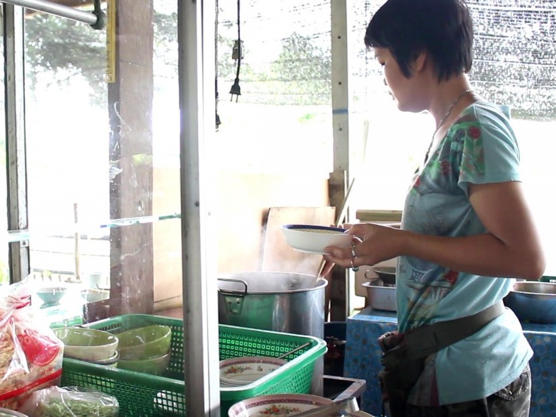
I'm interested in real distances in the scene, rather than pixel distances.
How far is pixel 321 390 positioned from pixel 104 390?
623 millimetres

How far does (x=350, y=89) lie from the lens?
294cm

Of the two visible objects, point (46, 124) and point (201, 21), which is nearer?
point (201, 21)

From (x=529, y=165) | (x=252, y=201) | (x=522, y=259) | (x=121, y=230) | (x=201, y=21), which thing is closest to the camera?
(x=201, y=21)

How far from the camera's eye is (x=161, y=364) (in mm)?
1324

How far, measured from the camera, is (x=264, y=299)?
1.96 meters

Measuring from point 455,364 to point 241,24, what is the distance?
105 inches

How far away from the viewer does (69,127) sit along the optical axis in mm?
1627

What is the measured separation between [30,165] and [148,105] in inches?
16.4

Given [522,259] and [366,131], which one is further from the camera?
[366,131]

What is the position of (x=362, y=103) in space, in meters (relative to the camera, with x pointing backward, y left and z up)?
(-3.67, -0.54, 0.68)

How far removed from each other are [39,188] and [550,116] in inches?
132

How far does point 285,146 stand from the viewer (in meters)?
4.53

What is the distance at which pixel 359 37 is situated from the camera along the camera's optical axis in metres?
3.49

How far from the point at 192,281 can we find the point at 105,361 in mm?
382

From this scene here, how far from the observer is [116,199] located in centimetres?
152

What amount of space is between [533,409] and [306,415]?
6.10 feet

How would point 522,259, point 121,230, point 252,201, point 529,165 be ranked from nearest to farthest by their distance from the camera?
1. point 522,259
2. point 121,230
3. point 252,201
4. point 529,165

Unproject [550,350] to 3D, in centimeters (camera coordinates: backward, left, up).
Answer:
(-249, -115, -60)

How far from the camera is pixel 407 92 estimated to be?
5.01 feet

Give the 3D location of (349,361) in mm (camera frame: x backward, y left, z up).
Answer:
(-2631, -326, -702)

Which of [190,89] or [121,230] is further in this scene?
[121,230]

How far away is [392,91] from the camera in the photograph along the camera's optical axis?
155cm
